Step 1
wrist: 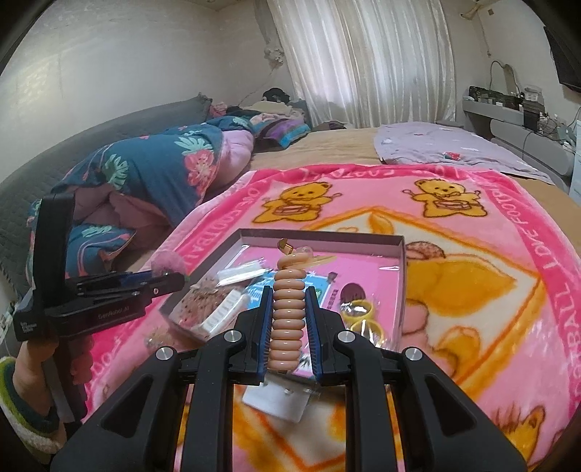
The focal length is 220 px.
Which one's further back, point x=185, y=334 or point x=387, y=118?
Point x=387, y=118.
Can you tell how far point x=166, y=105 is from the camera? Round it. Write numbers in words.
Fifty-eight inches.
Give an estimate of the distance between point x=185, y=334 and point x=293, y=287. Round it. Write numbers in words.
Nine inches.
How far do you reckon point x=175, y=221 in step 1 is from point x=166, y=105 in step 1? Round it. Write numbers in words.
Sixty-four inches.
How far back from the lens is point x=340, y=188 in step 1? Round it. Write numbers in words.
Twenty-three inches.
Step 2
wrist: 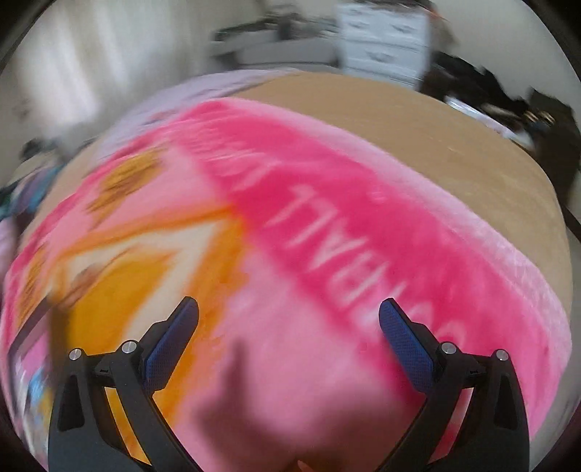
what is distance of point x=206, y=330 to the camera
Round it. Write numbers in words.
Six inches.
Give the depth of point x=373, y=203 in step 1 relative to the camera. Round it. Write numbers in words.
Eighteen inches.
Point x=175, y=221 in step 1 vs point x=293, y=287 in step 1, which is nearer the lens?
Point x=293, y=287 in step 1.
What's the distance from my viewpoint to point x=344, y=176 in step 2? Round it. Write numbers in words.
Eight inches.
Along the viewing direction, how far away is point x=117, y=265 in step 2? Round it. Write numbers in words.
Eight inches.
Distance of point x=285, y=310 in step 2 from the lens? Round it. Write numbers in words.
Six inches.
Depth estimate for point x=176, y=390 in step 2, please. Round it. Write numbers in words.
Five inches.
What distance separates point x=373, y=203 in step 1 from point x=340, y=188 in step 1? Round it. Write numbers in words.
Five inches.
